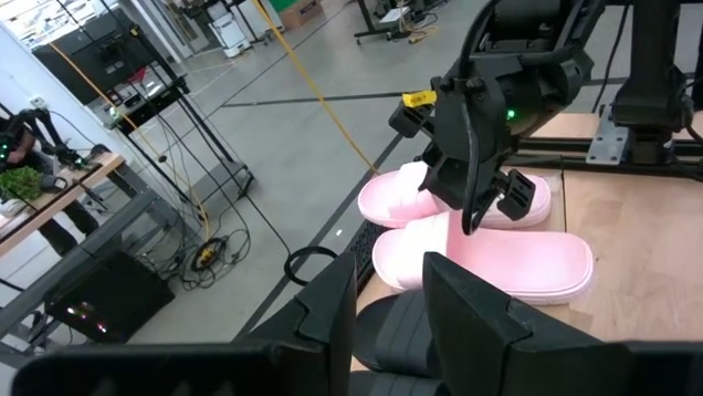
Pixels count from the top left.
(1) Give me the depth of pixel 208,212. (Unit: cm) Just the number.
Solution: 294.0
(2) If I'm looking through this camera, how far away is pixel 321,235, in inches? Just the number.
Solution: 85.0
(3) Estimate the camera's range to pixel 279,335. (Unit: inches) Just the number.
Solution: 2.3
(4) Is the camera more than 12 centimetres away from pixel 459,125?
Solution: yes
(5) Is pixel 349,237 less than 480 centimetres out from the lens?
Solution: yes
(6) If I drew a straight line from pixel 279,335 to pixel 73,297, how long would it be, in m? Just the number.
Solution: 2.560
